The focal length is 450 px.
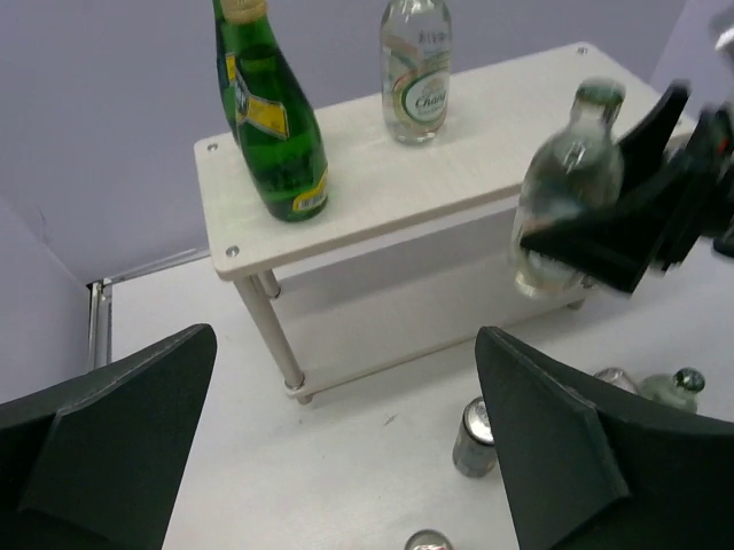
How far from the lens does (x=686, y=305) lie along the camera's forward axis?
71.3cm

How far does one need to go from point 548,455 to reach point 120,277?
91.5cm

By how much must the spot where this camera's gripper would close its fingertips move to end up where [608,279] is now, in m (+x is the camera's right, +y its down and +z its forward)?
(0.170, -0.019, 0.149)

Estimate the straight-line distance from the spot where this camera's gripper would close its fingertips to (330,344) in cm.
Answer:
51.1

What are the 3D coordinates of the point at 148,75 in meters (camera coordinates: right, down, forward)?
(-0.291, -0.282, 0.604)

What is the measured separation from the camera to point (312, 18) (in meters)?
0.61

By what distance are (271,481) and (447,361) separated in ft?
1.01

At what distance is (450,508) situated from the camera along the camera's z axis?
0.57m

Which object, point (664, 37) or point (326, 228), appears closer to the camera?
point (326, 228)

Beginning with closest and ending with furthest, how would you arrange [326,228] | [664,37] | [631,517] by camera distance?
[631,517] < [326,228] < [664,37]

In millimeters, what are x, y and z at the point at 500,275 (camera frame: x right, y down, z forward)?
(216, -10, 699)

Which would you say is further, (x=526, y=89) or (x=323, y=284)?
(x=323, y=284)

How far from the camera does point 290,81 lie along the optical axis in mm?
326

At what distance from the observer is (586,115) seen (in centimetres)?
27.6

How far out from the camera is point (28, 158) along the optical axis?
640 mm

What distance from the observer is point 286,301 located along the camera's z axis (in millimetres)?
704

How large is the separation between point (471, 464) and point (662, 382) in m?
0.24

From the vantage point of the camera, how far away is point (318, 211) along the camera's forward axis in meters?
0.41

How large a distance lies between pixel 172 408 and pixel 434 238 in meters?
0.67

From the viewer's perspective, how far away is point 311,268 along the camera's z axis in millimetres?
806

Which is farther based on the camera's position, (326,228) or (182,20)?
(182,20)

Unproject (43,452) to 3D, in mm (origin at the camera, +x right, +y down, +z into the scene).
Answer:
(-51, 27, 71)

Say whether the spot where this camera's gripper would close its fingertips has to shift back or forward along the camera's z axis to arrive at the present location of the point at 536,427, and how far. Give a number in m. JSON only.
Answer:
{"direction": "back", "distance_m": 0.051}

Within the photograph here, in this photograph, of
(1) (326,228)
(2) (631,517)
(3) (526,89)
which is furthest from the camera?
(3) (526,89)

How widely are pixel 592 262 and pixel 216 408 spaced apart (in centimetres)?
57.3

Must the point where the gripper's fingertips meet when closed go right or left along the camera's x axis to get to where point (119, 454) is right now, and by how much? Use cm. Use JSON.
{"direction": "left", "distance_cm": 4.5}

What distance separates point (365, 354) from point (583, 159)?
0.42m
